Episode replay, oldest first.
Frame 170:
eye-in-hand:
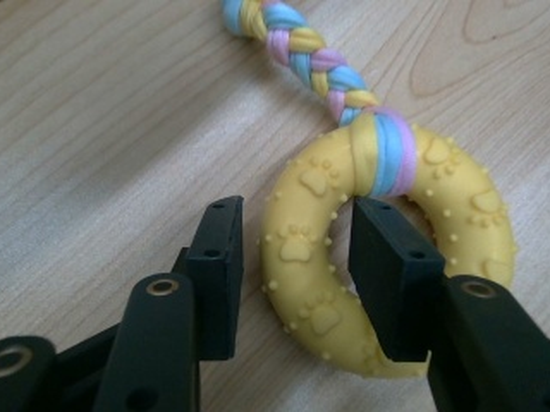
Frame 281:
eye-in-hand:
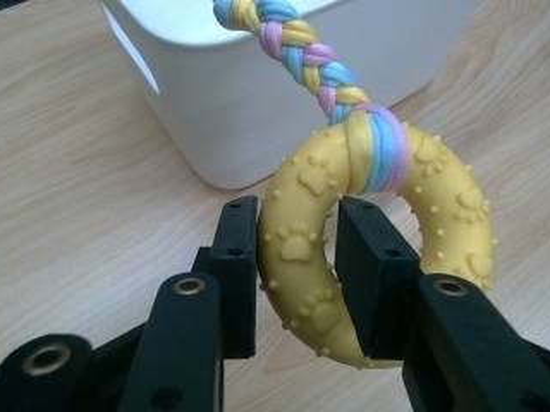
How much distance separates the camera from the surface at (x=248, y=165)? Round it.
approximately 26cm
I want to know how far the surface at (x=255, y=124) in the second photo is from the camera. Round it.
approximately 22cm
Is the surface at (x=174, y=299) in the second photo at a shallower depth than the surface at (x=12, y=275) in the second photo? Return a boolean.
true
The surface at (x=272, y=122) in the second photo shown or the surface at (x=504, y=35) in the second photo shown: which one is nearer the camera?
the surface at (x=272, y=122) in the second photo shown
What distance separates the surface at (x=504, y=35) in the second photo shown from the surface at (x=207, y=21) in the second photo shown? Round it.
approximately 37cm
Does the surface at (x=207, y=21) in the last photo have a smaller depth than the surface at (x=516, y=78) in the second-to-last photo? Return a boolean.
false
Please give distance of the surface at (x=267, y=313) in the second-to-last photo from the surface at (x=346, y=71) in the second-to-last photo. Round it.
approximately 7cm
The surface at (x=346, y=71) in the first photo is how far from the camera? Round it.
approximately 11cm
